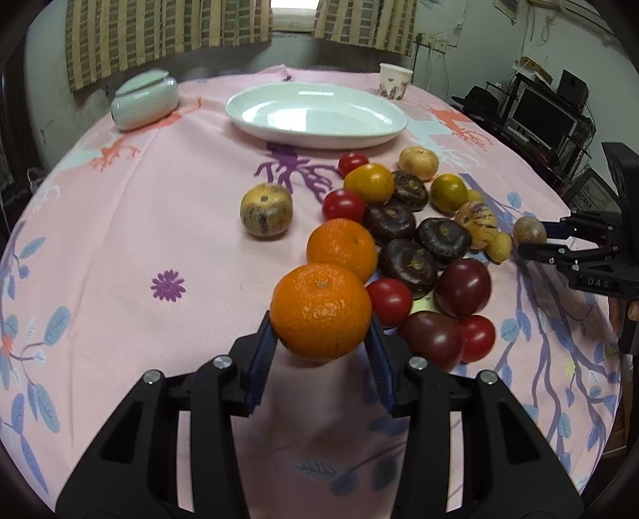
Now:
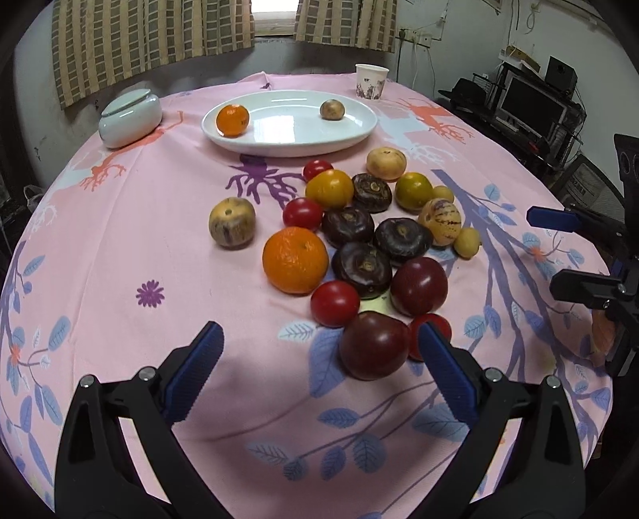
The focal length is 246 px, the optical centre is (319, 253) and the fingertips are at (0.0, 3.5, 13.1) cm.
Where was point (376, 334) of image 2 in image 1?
[434, 335]
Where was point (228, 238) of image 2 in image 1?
[263, 226]
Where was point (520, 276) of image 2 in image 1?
[543, 283]
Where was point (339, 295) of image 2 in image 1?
[392, 293]
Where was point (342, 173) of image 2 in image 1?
[383, 168]
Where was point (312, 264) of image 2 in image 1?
[365, 260]
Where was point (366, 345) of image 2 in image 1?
[428, 346]
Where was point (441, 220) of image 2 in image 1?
[479, 223]
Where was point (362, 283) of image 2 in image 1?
[412, 282]
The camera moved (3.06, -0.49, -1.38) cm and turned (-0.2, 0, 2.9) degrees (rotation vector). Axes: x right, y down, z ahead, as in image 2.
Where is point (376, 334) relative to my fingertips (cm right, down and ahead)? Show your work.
Match in image 1: (434, 335)
Lens distortion: too large to triangulate
Depth by eye ≈ 11.8 cm
Right of the camera ≈ 2.9 cm
Down from the camera ≈ 4.1 cm
Offset = (right, down, depth) - fingertips = (2.9, 4.1, 11.8) - (0.0, 3.5, 13.1) = (2.9, 0.6, -1.3) cm
Would closing now pinch that exact spot? maybe
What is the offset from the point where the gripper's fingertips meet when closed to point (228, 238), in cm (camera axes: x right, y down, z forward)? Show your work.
Match in image 1: (263, 226)
Lens distortion: too large to triangulate
Depth by eye ≈ 17.5 cm
Right of the camera ≈ -6.9 cm
Down from the camera ≈ -1.2 cm
Offset = (right, down, depth) - fingertips = (-6.9, -1.2, 17.5) - (0.0, 3.5, 13.1) = (-6.9, -4.7, 4.4) cm
Would closing now pinch that exact spot? no
